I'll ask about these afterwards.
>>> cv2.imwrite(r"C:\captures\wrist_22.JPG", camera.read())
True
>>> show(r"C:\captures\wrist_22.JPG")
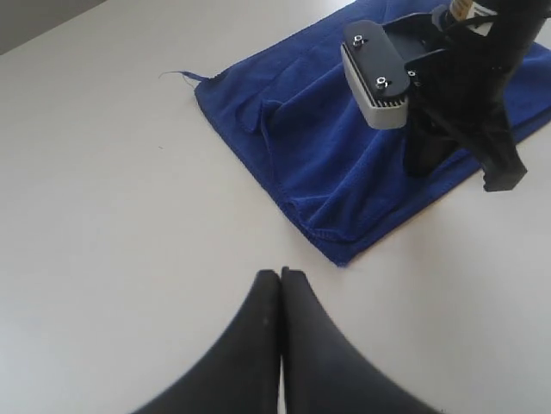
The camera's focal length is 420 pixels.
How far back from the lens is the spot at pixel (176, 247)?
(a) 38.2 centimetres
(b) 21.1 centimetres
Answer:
(a)
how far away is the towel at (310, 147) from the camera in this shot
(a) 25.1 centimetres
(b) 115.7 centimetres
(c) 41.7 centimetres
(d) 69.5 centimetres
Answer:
(c)
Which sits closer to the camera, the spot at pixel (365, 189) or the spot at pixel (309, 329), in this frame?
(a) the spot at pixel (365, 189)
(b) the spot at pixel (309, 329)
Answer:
(b)
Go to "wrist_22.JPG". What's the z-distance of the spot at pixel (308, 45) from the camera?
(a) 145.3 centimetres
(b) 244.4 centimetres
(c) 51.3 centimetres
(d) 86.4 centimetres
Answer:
(c)
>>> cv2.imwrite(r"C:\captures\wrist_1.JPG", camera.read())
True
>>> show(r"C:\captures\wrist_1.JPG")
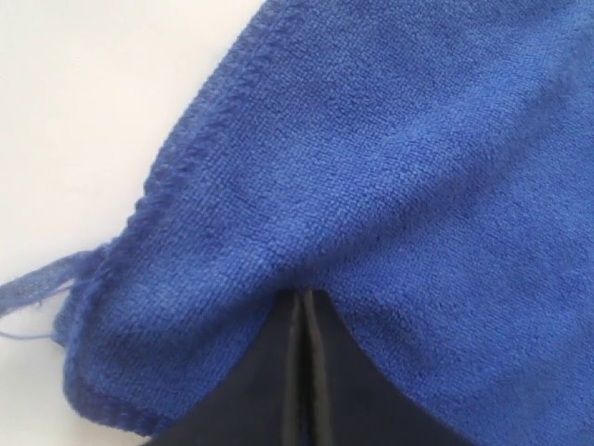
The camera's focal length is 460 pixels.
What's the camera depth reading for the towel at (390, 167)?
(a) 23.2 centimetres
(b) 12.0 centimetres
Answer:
(b)
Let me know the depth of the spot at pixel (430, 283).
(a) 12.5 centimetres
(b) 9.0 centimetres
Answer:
(a)
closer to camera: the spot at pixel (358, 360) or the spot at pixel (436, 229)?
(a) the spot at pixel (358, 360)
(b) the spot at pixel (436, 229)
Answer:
(a)
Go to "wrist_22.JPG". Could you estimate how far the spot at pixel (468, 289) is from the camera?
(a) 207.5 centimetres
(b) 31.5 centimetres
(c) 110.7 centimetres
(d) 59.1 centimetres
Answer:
(b)
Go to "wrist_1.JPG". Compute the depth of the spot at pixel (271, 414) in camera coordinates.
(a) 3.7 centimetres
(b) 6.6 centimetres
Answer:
(b)
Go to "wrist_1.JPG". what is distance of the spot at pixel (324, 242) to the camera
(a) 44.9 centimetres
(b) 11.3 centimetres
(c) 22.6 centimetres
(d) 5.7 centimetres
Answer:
(b)
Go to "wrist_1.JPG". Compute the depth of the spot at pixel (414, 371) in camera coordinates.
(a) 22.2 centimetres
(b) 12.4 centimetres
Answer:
(b)
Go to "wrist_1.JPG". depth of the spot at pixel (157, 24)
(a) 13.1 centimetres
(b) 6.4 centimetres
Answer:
(a)
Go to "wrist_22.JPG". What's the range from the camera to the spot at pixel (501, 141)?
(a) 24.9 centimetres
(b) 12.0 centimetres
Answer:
(a)
